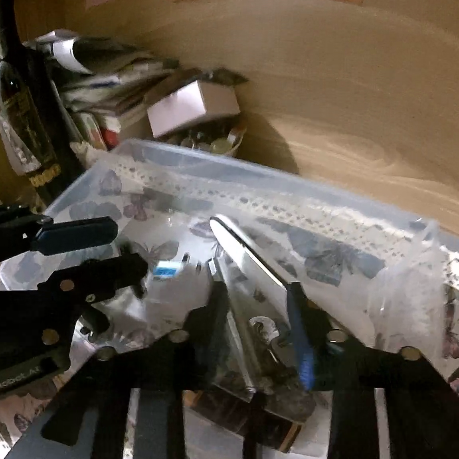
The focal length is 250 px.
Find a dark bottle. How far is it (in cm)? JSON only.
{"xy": [56, 173], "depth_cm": 20.8}
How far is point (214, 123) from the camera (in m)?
0.236
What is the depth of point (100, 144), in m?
0.225
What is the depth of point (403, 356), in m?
0.066
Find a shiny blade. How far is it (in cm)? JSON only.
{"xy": [252, 260], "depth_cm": 16.1}
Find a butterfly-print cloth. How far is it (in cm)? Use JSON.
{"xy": [302, 233], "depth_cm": 21.3}
